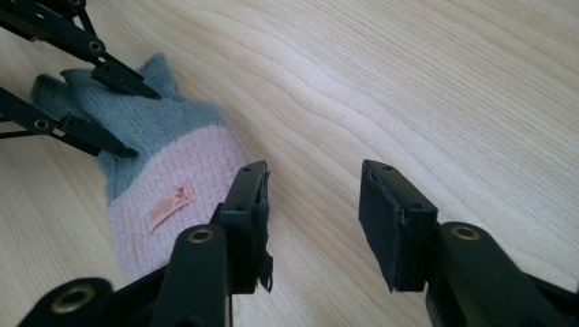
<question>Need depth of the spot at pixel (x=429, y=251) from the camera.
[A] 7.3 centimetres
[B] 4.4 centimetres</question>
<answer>[A]</answer>
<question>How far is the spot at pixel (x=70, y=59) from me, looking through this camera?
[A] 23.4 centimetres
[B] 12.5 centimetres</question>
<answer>[A]</answer>
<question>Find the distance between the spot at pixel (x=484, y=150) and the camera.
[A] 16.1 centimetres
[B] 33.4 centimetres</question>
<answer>[A]</answer>
